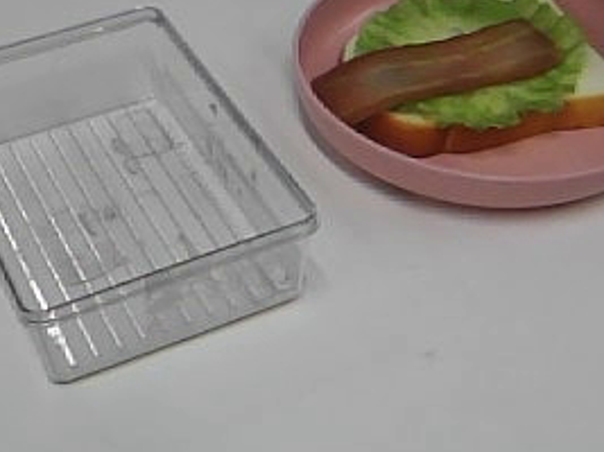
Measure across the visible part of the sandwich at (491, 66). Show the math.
Actual span ≈ 15.1 cm
Endpoints: (313, 86), (603, 54)
Span in the image = √((603 - 313)² + (86 - 54)²) = 292 px
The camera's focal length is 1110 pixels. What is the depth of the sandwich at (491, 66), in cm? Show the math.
Depth = focal length · actual span / span in the image = 1110 · 15.1 / 292 = 57.4 cm
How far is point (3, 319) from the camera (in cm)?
50.6
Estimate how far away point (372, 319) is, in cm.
49.7
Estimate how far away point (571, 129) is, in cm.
57.2
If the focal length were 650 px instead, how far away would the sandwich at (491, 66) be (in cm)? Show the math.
Depth = focal length · actual span / span in the image = 650 · 15.1 / 292 = 33.6 cm
